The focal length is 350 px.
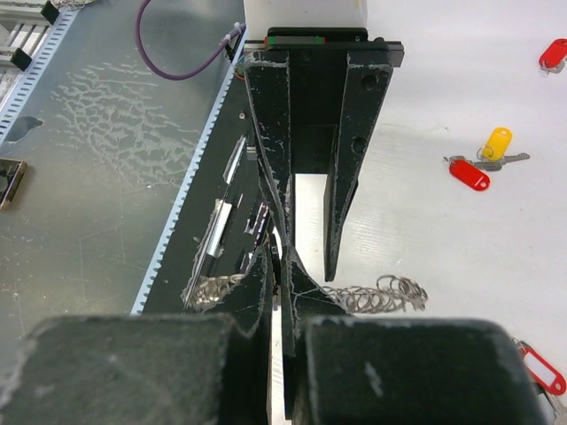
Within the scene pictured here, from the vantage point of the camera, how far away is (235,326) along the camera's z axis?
0.038 metres

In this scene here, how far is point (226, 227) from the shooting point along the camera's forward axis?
0.437 metres

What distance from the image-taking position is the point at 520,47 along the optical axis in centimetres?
44.9

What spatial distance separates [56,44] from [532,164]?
2.496 feet

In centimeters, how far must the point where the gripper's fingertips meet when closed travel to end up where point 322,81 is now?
9.1

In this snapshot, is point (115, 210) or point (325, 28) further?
point (115, 210)

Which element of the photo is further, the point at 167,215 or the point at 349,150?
the point at 167,215

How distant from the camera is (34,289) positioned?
455 millimetres

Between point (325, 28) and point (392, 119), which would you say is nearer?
point (325, 28)

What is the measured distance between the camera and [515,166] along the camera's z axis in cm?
40.0

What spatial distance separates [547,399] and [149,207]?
487 millimetres

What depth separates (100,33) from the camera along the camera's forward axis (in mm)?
595

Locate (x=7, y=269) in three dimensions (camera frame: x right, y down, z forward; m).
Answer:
(-0.380, 0.077, 0.472)

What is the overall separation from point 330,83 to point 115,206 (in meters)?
0.396

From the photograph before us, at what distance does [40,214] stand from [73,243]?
78mm

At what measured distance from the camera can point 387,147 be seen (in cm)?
43.5

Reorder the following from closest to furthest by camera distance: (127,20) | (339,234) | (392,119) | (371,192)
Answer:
(339,234)
(371,192)
(392,119)
(127,20)

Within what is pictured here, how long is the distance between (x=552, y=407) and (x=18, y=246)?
25.91 inches

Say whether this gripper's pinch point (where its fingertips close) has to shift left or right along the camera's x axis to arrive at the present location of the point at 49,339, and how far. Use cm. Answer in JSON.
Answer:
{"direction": "left", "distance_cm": 2.1}

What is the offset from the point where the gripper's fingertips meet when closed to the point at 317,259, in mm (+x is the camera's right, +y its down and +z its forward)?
(42, 37, 257)

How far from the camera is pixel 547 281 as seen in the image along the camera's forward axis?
35.6 centimetres

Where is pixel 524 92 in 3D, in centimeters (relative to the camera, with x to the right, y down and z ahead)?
(30.1, -15.1, 42.7)

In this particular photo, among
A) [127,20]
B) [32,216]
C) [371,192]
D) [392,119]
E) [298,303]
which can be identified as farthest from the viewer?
[127,20]

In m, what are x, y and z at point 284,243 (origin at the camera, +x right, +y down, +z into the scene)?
(0.001, 0.017, 0.192)

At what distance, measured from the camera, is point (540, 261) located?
36.3cm

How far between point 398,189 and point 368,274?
0.363 ft

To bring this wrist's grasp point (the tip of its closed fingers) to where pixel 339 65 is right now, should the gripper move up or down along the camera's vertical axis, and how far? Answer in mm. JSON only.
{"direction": "up", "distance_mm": 89}
